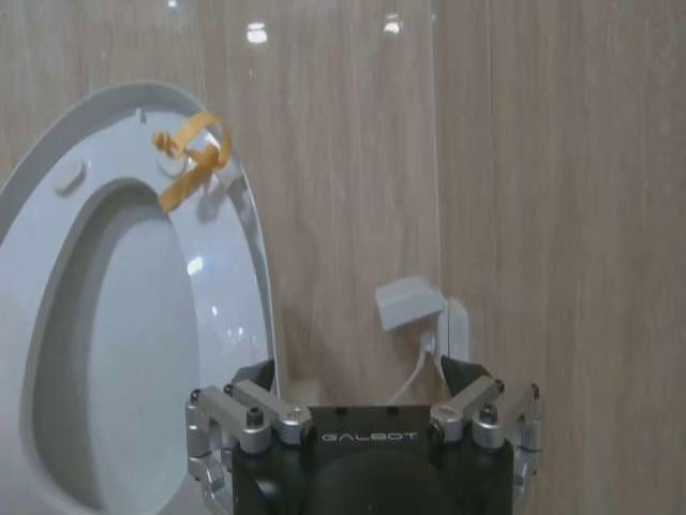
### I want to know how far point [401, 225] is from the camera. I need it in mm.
740 millimetres

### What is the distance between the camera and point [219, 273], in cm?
40.4 centimetres

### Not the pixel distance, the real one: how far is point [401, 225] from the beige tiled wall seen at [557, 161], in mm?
406 millimetres

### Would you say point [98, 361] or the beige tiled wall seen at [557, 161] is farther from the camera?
point [98, 361]

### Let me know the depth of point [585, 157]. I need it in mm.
309 millimetres

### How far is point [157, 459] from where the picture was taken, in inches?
17.8 inches

